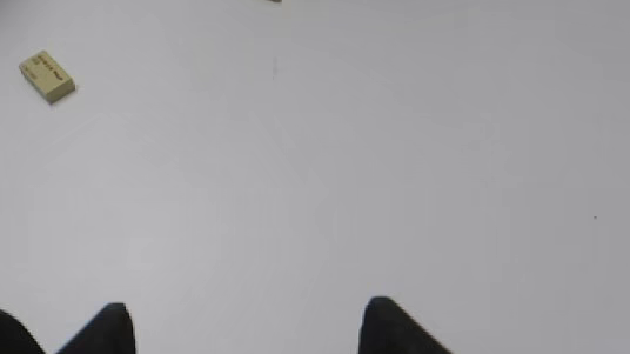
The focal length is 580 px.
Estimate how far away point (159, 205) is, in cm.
35.3
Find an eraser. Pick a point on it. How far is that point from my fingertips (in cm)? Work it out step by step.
Where the fingertips would meet: at (250, 344), depth ≈ 12.1 cm
Eraser: at (46, 74), depth ≈ 37.9 cm
Forward = object depth - fingertip depth = 37.9 - 12.1 = 25.8 cm
Right of the fingertips ≈ -13.6 cm
Down from the fingertips ≈ -12.3 cm
Straight-line distance = sqrt(forward^2 + right^2 + down^2) = sqrt(25.8^2 + (-13.6)^2 + (-12.3)^2) = 31.7 cm
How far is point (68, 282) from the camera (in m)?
0.33
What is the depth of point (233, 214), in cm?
35.2
